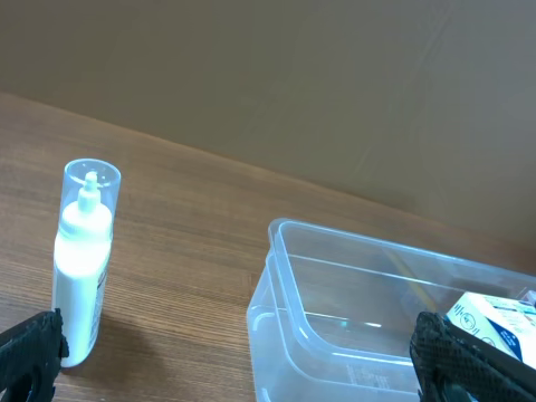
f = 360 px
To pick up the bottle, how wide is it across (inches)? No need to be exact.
1 inch.

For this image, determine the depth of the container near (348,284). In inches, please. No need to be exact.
14 inches.

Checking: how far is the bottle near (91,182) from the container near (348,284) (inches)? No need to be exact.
10 inches.

